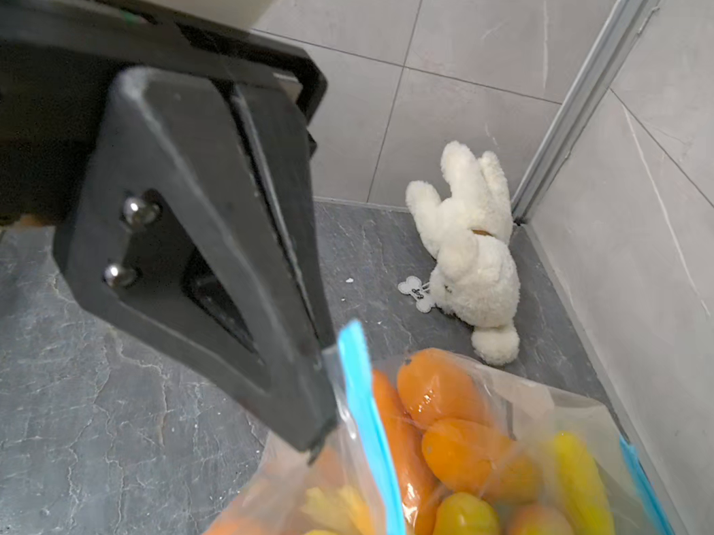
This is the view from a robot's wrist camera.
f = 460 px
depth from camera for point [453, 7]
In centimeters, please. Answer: 60.8 centimeters.
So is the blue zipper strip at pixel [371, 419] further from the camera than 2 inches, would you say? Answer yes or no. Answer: Yes.
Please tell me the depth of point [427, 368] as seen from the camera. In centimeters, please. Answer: 38.6 centimeters.
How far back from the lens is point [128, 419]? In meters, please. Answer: 0.425 meters.
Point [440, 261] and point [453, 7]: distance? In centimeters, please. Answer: 31.3 centimeters.
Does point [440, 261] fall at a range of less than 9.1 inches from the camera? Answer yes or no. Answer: No.
